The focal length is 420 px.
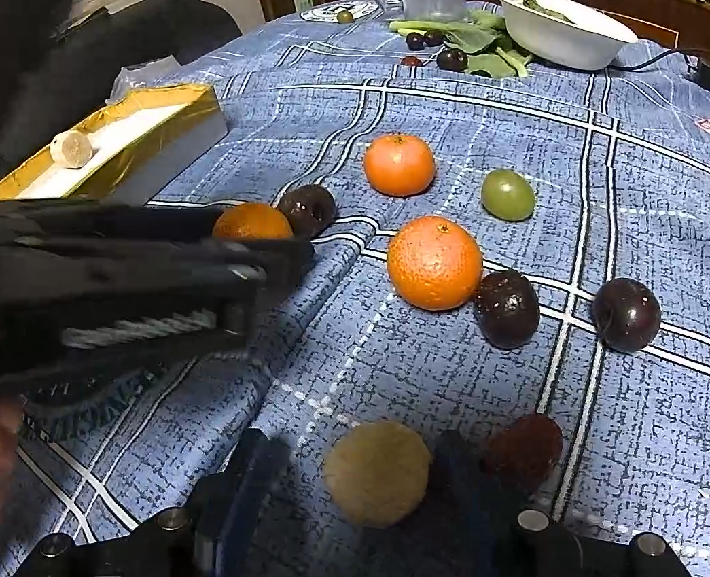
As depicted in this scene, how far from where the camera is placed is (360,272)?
0.18m

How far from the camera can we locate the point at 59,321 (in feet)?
0.21

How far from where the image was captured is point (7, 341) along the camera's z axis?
0.06 meters

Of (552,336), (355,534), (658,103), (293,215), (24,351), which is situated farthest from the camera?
(658,103)

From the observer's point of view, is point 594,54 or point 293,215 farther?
point 594,54

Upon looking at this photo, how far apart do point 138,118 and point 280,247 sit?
11.68 inches

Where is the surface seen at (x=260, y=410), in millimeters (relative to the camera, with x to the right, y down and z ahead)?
(-33, 42, 139)

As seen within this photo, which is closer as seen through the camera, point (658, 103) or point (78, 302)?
point (78, 302)

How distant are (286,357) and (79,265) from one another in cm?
9.1

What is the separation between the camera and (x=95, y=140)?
1.158 feet

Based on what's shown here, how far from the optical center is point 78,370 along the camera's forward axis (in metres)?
0.07

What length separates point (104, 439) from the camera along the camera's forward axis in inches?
5.43

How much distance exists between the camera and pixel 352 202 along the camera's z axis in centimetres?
20.9

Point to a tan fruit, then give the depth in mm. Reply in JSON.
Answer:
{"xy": [377, 474], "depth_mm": 105}

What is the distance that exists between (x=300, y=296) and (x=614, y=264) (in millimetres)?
142

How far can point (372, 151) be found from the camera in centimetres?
20.3

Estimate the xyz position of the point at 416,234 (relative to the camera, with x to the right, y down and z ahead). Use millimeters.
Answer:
(22, -20, 148)

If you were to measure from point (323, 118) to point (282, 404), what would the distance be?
22.3 centimetres
